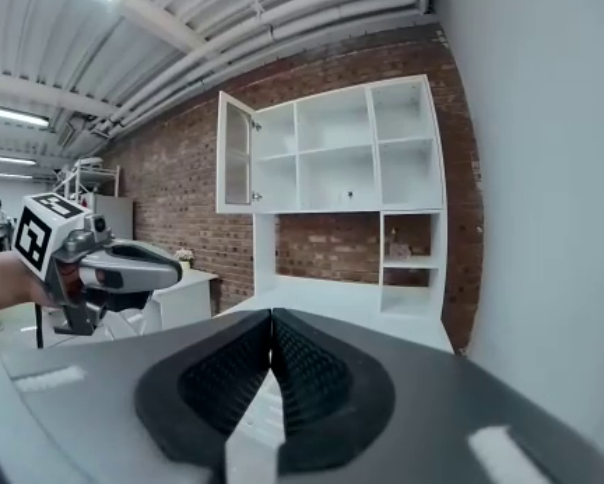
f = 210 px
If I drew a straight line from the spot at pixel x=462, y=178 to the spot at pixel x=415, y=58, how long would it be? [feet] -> 2.7 feet
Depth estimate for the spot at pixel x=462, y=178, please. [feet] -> 3.5 feet
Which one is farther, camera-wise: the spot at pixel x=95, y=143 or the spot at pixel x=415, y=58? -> the spot at pixel x=95, y=143
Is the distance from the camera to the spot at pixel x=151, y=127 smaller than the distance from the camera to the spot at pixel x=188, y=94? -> no
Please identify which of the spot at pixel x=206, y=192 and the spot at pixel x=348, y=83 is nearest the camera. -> the spot at pixel x=348, y=83
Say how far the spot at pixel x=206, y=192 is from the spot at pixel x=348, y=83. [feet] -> 4.8 feet
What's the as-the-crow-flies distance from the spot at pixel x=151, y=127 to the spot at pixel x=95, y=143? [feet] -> 5.8 feet
